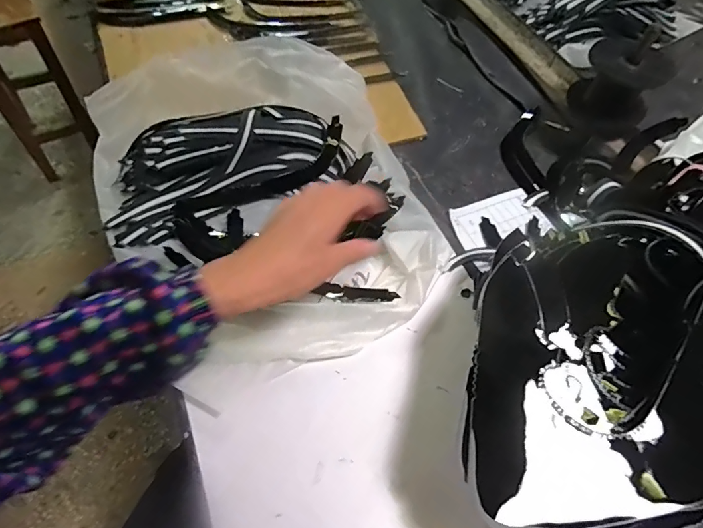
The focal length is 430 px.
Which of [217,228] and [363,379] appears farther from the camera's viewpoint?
[217,228]

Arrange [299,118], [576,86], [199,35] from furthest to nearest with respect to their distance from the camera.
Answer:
[199,35] > [576,86] > [299,118]

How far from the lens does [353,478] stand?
35.9cm

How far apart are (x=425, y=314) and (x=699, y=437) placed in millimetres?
234

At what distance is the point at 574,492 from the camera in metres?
0.290

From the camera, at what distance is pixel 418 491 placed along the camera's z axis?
1.160 feet

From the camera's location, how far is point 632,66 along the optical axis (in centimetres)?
51.1

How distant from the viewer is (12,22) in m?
1.266

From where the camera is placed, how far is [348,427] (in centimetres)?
38.2

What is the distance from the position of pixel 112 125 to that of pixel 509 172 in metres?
0.514

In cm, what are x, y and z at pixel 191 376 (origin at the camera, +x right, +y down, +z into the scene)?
(-15.1, 10.6, 39.3)

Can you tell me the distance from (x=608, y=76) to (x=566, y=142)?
9.2 cm

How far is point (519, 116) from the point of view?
645 mm

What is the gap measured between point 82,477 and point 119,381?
101.6 centimetres

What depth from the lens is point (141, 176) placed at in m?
0.504

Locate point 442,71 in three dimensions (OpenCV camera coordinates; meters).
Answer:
(0.142, -0.300, 0.692)

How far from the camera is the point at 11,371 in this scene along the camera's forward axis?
24.3 centimetres

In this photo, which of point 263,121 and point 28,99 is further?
point 28,99

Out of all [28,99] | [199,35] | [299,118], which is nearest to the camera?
[299,118]

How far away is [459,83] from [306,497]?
0.612 m

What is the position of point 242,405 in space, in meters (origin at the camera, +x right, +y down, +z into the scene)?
(-0.101, 0.132, 0.387)

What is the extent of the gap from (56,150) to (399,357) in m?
1.749

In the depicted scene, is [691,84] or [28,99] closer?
[691,84]
